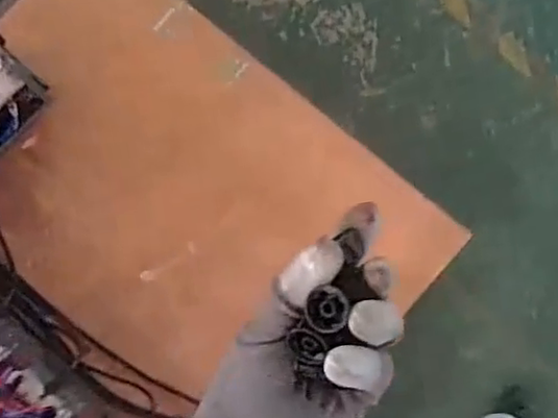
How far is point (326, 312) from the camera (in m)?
0.306
